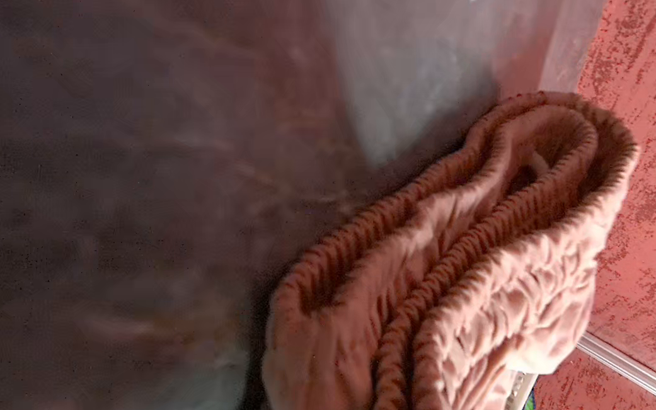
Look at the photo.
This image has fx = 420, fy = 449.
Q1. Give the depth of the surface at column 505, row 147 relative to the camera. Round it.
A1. 12 cm

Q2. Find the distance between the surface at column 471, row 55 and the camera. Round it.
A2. 11 cm

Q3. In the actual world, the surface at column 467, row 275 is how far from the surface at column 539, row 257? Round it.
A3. 2 cm

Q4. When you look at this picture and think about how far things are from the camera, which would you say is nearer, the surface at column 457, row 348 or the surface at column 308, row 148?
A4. the surface at column 308, row 148

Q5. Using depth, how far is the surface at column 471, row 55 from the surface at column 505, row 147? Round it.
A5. 3 cm

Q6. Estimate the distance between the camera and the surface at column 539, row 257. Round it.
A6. 10 cm

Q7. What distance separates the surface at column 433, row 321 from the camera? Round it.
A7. 9 cm

